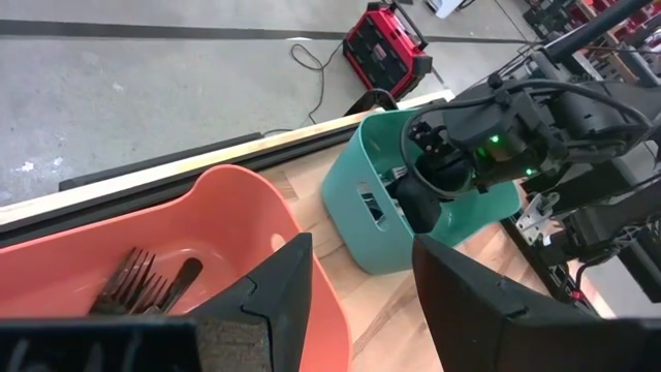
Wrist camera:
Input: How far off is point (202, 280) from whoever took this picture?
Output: Around 12.5 in.
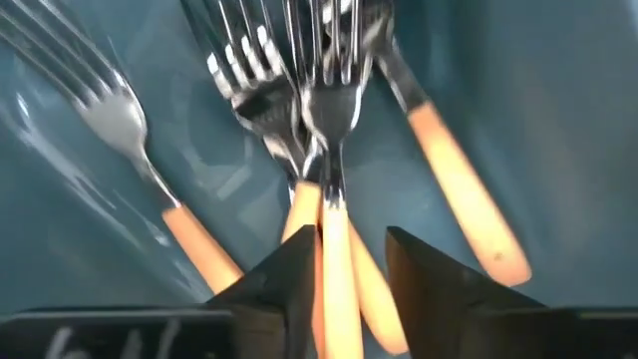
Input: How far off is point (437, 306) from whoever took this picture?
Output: Around 2.7 in.
